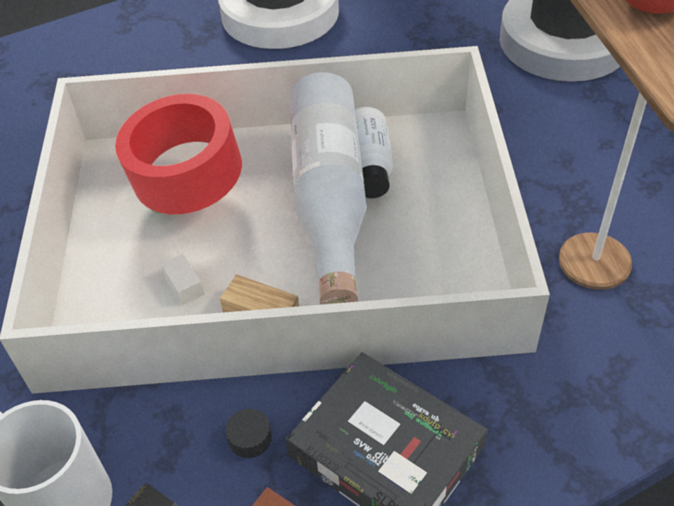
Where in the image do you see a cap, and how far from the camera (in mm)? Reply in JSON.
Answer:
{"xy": [248, 433], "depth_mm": 628}

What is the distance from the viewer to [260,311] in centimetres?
62.6

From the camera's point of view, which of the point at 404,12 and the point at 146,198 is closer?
the point at 146,198

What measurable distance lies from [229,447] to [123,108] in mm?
370

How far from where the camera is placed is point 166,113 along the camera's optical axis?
2.519ft

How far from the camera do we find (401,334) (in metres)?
0.65

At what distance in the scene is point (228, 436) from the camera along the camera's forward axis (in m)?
0.63

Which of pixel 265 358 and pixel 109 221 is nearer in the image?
pixel 265 358

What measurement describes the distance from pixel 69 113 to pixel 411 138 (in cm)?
33.0

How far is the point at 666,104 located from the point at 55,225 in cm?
50.5

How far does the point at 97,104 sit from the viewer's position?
32.71 inches

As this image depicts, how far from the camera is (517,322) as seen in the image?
0.65 meters

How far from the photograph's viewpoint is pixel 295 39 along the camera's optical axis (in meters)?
0.94

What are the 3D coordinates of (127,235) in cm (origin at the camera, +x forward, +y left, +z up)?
(77.7, 19.0, 1.6)

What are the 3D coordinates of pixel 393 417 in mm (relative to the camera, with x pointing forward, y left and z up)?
(618, -41, -118)

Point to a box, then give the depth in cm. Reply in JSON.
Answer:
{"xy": [385, 439], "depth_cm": 60.7}

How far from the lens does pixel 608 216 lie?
688mm

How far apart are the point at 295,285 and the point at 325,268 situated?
0.07m

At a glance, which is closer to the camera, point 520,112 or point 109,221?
point 109,221
